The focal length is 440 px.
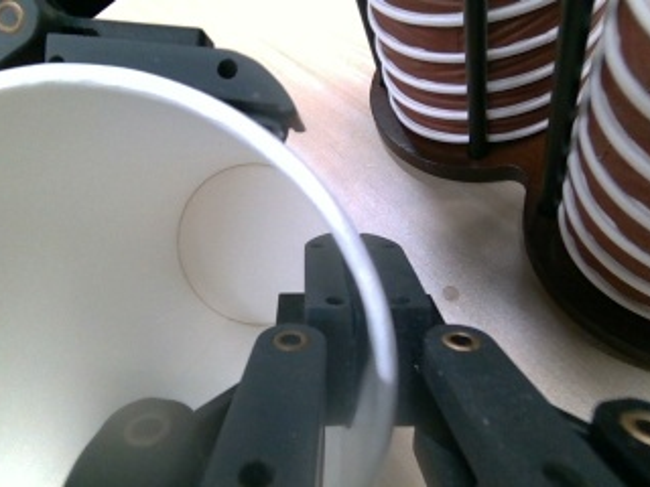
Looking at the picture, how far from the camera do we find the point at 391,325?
0.076 meters

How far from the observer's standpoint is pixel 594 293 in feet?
0.485

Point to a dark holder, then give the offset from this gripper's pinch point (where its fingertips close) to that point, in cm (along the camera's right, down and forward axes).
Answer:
(433, 153), offset (4.2, -4.6, 8.2)

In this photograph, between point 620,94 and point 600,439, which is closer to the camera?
point 600,439

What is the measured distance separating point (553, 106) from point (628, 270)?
5.2 cm

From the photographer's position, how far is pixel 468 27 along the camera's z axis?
133mm

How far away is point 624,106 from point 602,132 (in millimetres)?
14

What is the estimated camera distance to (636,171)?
0.104 meters

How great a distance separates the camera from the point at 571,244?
0.151m

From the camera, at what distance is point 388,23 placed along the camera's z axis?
0.159 meters

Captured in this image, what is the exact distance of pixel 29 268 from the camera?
0.383ft

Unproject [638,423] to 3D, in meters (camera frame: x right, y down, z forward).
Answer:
(0.040, 0.023, 0.057)

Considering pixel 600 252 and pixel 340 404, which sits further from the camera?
pixel 600 252

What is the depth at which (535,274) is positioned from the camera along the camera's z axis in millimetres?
168

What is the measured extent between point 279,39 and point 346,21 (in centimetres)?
4.5

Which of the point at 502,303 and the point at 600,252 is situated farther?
the point at 502,303

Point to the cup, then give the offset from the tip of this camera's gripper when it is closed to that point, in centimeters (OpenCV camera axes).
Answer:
(33,254), offset (-8.4, -0.3, 0.4)

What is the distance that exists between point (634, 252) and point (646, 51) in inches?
2.16

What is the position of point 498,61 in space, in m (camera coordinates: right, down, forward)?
(0.058, -0.061, 0.150)
